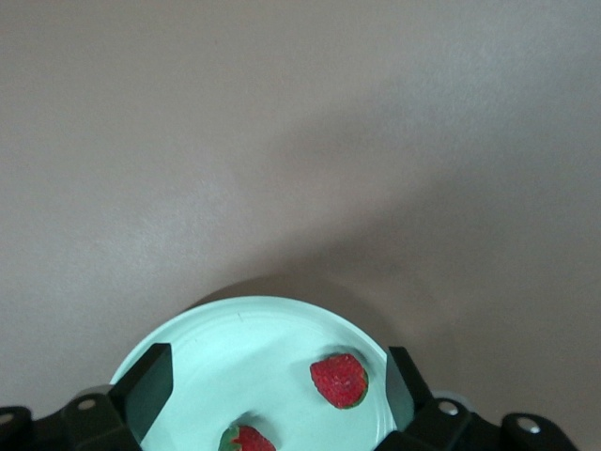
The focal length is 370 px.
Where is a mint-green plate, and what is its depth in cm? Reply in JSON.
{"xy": [245, 351], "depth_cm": 23.6}
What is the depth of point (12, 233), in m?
0.23
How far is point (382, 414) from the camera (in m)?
0.24
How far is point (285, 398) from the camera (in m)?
0.24
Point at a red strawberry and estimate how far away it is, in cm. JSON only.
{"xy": [339, 376], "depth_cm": 21.6}
